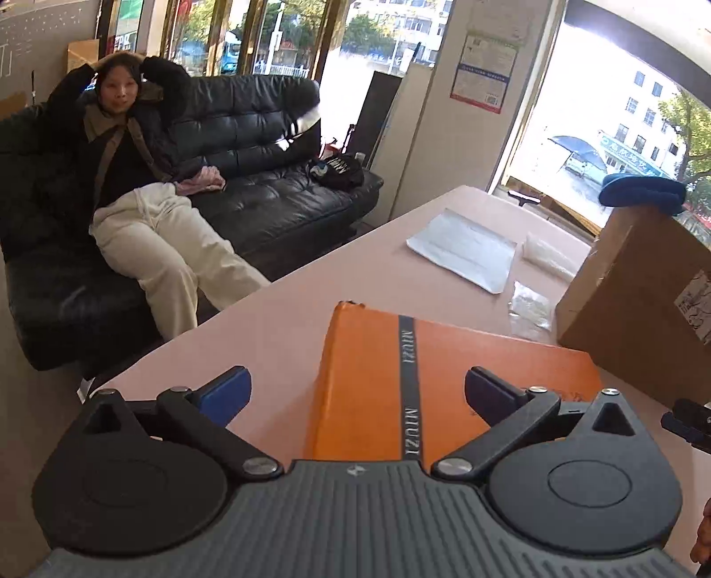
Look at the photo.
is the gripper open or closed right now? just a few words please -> it's open
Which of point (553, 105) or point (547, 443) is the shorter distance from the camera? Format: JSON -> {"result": "point (547, 443)"}
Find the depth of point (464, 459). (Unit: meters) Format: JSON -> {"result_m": 0.062}
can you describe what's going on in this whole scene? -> a gripper is over a pale pinkish table that has an orange box marked muzi, some flat plastic-looking packets and a brown cardboard box with something blue on top. behind the table, a person in a dark top and cream pants sits on a black sofa with their hands on their head. big windows show a street with trees and buildings outside.
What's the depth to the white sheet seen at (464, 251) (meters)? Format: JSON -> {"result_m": 0.666}
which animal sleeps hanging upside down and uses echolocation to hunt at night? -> that's a bat, and many kinds find insects by listening for echoes.
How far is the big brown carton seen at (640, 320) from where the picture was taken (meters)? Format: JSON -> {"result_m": 0.411}
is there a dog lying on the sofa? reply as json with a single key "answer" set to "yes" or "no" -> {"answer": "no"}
